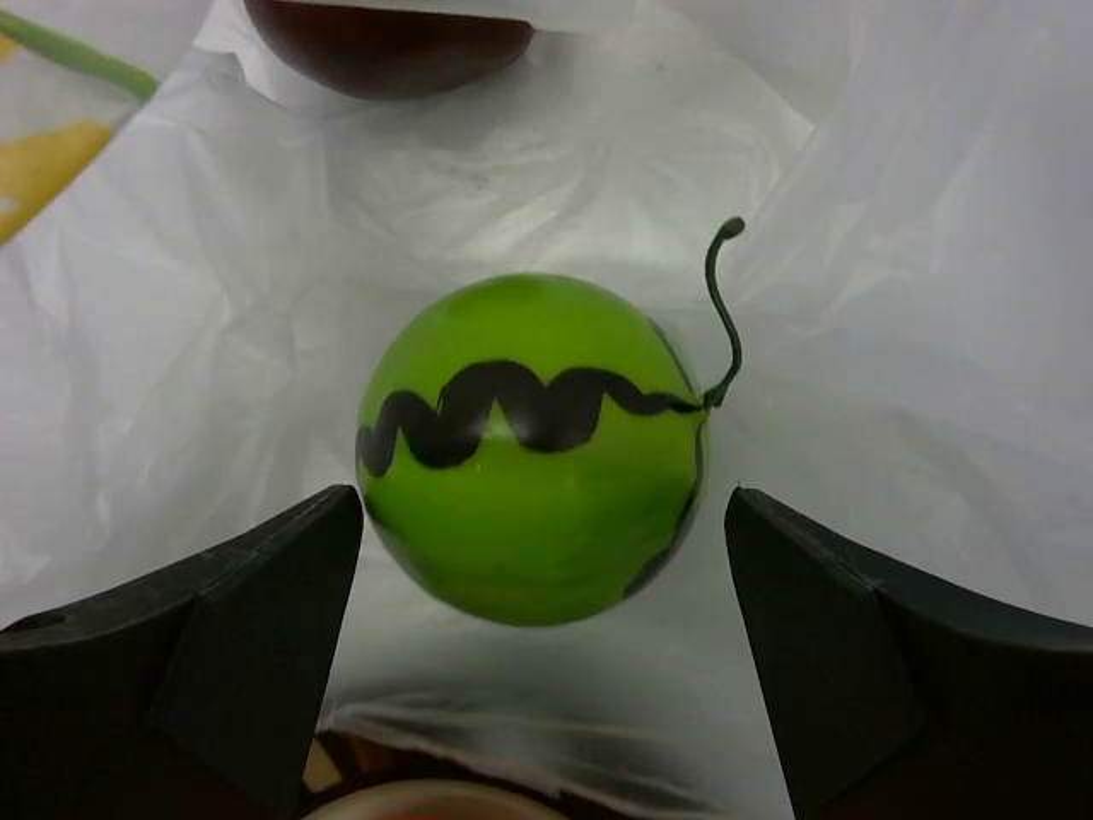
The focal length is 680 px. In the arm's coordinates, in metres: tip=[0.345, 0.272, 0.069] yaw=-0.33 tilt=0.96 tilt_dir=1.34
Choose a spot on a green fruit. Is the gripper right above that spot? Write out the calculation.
Green fruit: at (531, 451)
Where the gripper would land: (540, 501)
Gap right in the image ≈ 0.004 m
Gap up in the image ≈ 0.010 m
Image right, in the arm's axes = (cos(yaw), sin(yaw)) = (cos(-0.33), sin(-0.33)) = (0.946, -0.324)
Image up, in the arm's axes = (-sin(yaw), cos(yaw)) = (0.324, 0.946)
Move = gap right * image right + gap up * image up = 0.004 * (0.946, -0.324) + 0.010 * (0.324, 0.946) = (0.007, 0.008) m
Goal = tip + move = (0.345, 0.272) + (0.007, 0.008) = (0.352, 0.280) m
Distance to move = sqrt(0.007^2 + 0.008^2) = 0.011 m
Lined up (within 0.02 m)? 0.011 < 0.02, so yes
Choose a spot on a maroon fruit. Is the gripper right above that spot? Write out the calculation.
Maroon fruit: at (385, 35)
Where the gripper would land: (540, 501)
Gap right in the image ≈ -0.041 m
Gap up in the image ≈ 0.119 m
Image right, in the arm's axes = (cos(yaw), sin(yaw)) = (cos(-0.33), sin(-0.33)) = (0.946, -0.324)
Image up, in the arm's axes = (-sin(yaw), cos(yaw)) = (0.324, 0.946)
Move = gap right * image right + gap up * image up = -0.041 * (0.946, -0.324) + 0.119 * (0.324, 0.946) = (0.000, 0.126) m
Goal = tip + move = (0.345, 0.272) + (0.000, 0.126) = (0.345, 0.398) m
Distance to move = sqrt(0.000^2 + 0.126^2) = 0.126 m
Lined up (within 0.02 m)? 0.126 >= 0.02, so no
